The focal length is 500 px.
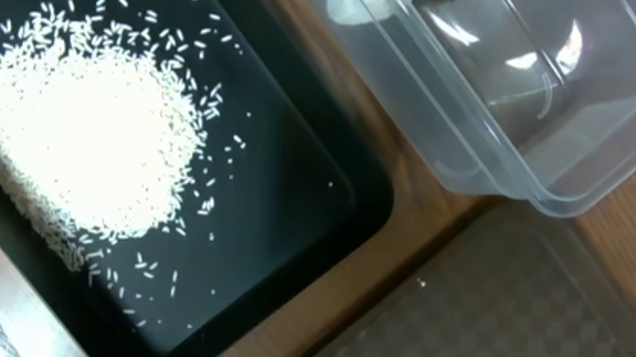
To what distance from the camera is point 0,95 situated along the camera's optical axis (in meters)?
0.27

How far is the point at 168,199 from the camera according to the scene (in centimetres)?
28.7

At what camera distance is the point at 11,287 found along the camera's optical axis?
26.4 centimetres

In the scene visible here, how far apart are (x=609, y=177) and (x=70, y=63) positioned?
0.951ft

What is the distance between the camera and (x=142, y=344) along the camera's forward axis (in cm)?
27.7

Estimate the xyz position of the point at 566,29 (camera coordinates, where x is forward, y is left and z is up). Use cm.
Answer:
(33.1, -15.2, 9.1)

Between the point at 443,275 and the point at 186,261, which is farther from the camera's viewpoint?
the point at 443,275

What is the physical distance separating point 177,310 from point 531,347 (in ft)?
0.77

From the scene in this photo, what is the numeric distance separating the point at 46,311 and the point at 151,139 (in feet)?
0.39

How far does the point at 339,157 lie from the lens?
0.31 meters

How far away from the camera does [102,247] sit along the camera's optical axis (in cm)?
27.6

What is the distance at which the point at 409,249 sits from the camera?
0.33 meters

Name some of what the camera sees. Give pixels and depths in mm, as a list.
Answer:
- black tray (272, 266): 301 mm

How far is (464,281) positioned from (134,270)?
210mm

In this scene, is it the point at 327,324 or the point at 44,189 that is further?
the point at 327,324

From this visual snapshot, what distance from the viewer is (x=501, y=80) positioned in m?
0.34

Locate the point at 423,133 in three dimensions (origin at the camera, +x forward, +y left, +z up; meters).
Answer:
(0.303, -0.061, 0.026)
